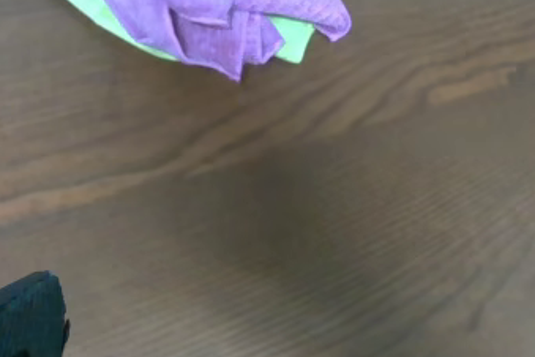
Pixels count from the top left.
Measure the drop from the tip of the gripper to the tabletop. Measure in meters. 0.250 m
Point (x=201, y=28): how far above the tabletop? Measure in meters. 0.052 m
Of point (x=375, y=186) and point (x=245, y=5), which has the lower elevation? point (x=375, y=186)
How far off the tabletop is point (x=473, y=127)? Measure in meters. 0.000 m
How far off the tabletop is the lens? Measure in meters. 0.347 m
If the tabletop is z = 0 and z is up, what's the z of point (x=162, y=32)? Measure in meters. 0.054 m
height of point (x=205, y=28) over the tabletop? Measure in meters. 0.052 m
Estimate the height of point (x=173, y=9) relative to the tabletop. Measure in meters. 0.069 m
